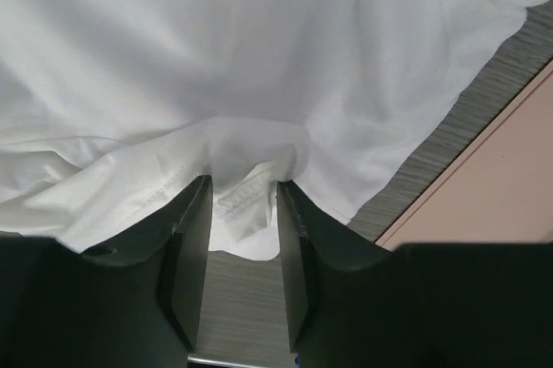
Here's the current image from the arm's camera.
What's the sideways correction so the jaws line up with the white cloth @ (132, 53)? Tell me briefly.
Should be 3.9 cm left.
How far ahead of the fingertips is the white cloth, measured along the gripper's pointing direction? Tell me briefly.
That'd be 2.6 cm.
